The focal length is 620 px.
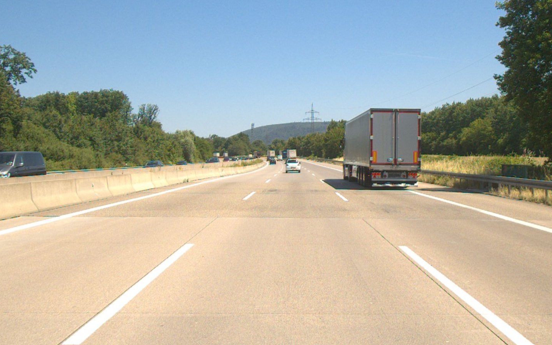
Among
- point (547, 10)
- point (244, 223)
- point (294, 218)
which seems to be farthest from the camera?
point (547, 10)

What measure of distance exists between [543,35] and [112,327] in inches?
1073

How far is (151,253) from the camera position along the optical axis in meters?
10.2

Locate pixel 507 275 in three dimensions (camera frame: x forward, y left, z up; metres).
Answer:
(8.15, -3.06, -1.30)

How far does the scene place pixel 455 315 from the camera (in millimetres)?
6167

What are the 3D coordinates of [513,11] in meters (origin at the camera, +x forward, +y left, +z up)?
(31.26, -12.19, 7.91)

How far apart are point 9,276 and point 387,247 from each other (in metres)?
5.99

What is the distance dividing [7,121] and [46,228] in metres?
71.3

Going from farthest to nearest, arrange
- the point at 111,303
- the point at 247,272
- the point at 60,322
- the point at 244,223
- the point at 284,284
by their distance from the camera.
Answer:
the point at 244,223 > the point at 247,272 > the point at 284,284 > the point at 111,303 > the point at 60,322

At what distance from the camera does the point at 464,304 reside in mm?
6573

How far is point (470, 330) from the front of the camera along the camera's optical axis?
5579mm

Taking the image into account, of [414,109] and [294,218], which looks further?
[414,109]

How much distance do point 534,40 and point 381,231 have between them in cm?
1975

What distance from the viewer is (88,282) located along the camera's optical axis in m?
7.88

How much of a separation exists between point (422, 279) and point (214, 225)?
23.8ft

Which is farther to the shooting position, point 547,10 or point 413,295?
point 547,10

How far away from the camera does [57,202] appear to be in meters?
19.1

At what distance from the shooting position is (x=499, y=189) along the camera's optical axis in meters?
27.4

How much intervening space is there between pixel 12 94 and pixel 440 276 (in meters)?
82.1

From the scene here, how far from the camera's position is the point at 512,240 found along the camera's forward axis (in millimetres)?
11739

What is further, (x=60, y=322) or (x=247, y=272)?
(x=247, y=272)

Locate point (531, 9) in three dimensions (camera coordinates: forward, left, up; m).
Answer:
(30.86, -12.99, 7.87)

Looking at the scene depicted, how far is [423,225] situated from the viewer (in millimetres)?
14552
